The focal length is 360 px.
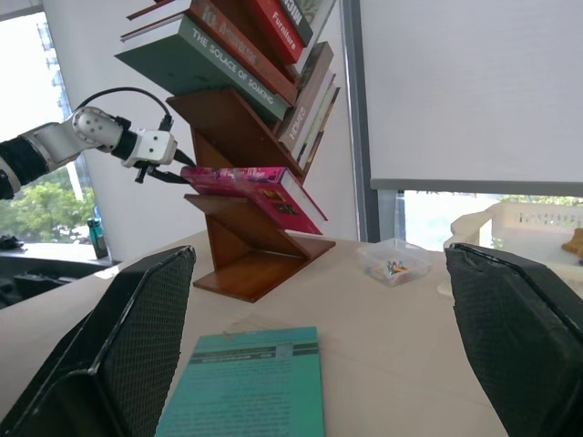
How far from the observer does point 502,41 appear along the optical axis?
743 mm

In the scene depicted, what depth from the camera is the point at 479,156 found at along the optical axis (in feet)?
2.705

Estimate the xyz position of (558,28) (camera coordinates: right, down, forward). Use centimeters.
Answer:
(52.1, -37.2, 68.9)

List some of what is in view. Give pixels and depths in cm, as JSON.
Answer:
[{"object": "reddish-brown wooden bookshelf", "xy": [247, 247], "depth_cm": 80.8}]

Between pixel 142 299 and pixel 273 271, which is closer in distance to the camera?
pixel 142 299

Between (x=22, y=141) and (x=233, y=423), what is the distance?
44.6 centimetres

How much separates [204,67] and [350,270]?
43.0 cm

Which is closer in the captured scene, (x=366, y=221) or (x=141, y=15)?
(x=141, y=15)

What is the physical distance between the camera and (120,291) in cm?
7.1

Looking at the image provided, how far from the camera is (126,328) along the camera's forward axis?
2.54 inches

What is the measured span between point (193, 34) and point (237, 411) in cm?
44.7

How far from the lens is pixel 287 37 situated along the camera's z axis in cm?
58.4

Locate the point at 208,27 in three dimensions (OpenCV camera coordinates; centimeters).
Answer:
(-10.4, -24.9, 45.9)

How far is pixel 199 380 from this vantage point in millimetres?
413

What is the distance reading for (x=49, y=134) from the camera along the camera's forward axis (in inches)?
19.31

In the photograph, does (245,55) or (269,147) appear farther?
(269,147)

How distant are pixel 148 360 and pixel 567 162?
0.911 metres

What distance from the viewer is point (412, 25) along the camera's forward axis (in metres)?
0.823
